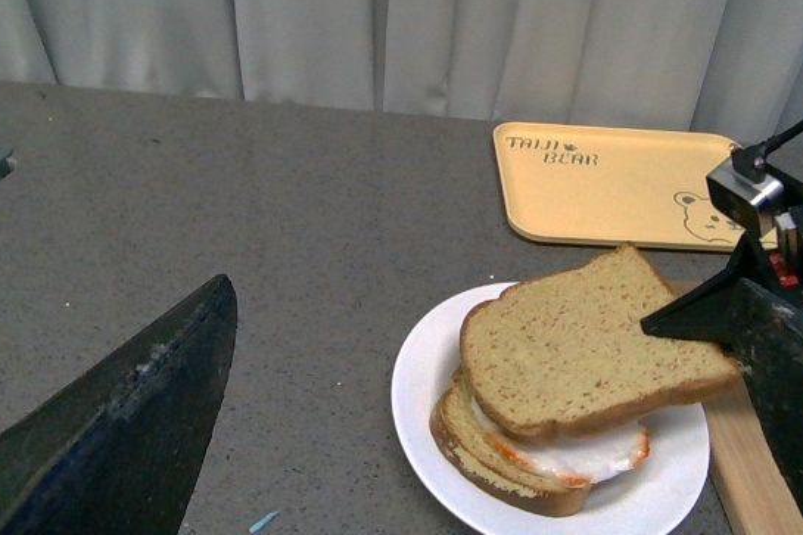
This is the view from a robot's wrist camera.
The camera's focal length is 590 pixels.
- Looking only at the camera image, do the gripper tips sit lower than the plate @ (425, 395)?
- No.
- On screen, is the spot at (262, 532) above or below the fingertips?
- Below.
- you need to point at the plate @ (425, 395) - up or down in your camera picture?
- Down.
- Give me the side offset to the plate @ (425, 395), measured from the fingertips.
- Left by 0.3 inches.
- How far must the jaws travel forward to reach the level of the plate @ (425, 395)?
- 7.2 inches.
